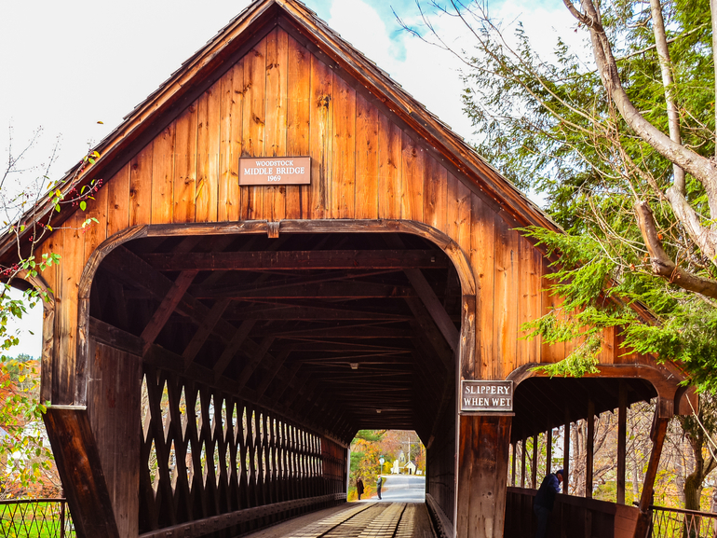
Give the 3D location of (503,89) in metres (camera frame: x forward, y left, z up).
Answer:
(13.44, -2.35, 2.91)

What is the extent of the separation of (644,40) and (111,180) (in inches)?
265

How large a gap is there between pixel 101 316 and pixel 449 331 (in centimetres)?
362

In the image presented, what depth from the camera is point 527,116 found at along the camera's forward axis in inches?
513

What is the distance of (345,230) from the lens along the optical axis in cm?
733

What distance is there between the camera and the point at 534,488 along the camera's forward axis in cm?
1460

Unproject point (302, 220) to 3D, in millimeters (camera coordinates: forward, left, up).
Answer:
(7314, 509, 436)

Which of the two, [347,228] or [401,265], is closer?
[347,228]

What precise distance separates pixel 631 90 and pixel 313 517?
617 inches

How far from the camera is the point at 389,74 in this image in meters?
7.31

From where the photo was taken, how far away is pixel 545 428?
47.7 ft

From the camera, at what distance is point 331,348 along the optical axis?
15809 millimetres

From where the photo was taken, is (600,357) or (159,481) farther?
(159,481)

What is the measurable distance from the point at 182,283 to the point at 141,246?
638 millimetres

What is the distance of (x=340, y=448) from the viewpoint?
3422 cm

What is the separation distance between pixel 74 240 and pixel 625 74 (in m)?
6.97

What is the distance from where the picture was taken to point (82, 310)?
23.9ft

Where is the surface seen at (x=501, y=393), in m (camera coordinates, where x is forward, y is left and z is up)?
(7.02, -1.23, -1.07)

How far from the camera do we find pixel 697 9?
7.30m

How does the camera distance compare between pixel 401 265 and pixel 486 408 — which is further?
pixel 401 265

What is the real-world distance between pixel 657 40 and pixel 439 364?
303 inches
